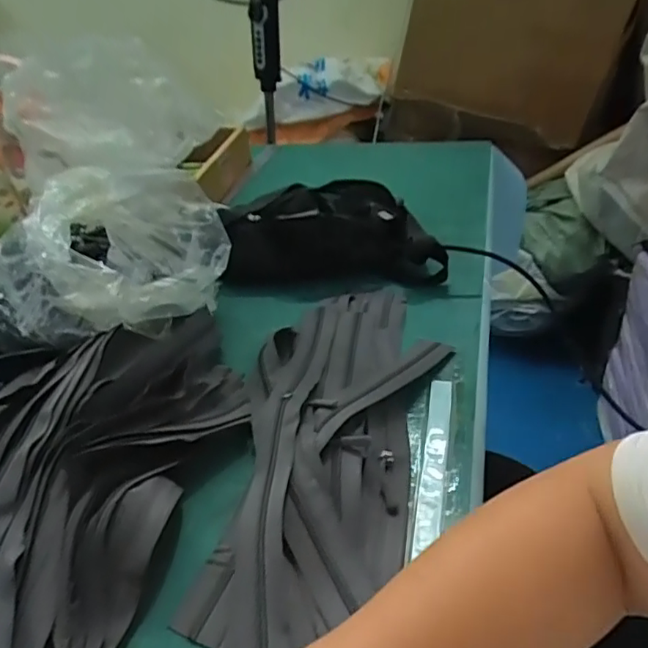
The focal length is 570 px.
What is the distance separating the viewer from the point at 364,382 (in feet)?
1.753

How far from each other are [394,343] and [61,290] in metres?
0.320

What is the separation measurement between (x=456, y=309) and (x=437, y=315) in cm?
2.4

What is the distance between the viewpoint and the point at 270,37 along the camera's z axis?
1.398m

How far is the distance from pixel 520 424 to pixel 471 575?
48.09 inches

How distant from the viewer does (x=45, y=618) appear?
35.7cm

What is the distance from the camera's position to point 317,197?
28.55 inches

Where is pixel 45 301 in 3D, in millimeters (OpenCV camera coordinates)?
(-256, -21, 530)

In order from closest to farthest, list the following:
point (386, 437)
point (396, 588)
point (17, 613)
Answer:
1. point (396, 588)
2. point (17, 613)
3. point (386, 437)

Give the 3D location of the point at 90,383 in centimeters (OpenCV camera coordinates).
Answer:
(-18.8, 4.8, 46.2)

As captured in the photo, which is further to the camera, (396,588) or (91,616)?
(91,616)

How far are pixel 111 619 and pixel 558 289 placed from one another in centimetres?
141.9

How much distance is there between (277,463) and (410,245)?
12.56 inches

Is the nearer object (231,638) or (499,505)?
(499,505)

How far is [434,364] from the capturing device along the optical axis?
0.558m

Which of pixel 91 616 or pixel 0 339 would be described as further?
pixel 0 339

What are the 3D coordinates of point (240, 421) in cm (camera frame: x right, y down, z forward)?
(-7.5, 8.7, 51.0)

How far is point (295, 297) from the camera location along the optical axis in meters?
0.692

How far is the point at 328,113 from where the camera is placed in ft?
5.167

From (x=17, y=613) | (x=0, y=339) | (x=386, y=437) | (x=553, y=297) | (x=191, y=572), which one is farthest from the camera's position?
(x=553, y=297)

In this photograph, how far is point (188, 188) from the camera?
635 millimetres

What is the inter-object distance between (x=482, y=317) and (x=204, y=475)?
0.332m

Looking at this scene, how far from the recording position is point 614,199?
1309 mm
